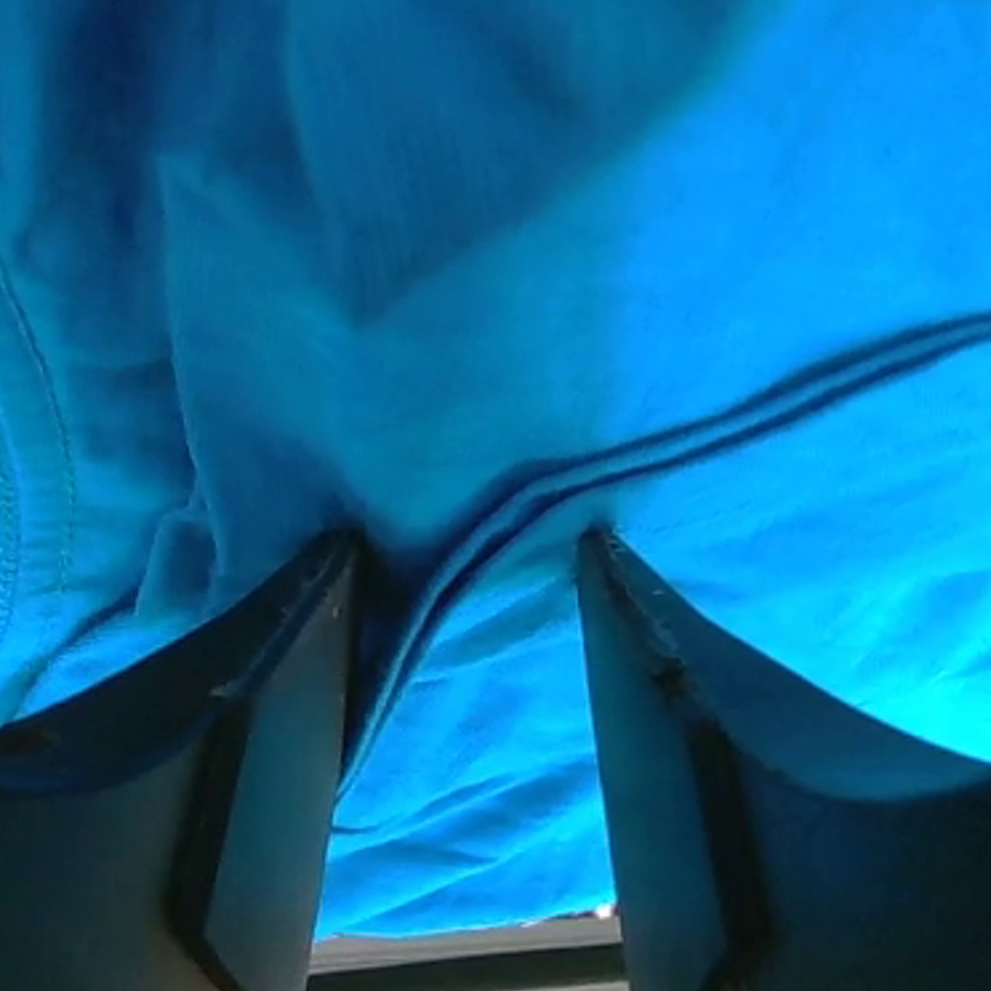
Query: The blue cloth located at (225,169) is on the left or the right of the end effector?
Result: left
Query: How far does the hand need to go straight ahead to be even with the blue cloth?
Result: 0.5 cm
